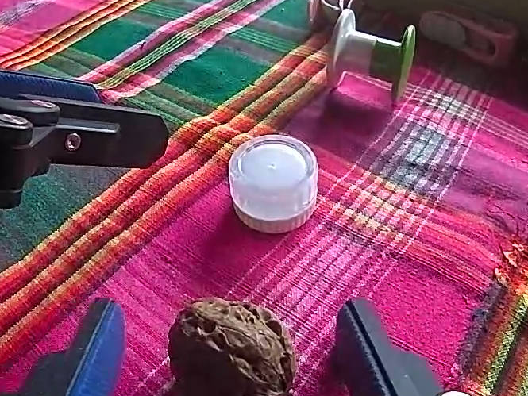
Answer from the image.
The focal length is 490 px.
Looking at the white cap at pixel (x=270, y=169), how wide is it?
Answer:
approximately 26 millimeters
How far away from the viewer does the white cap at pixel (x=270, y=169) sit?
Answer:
approximately 147 millimeters
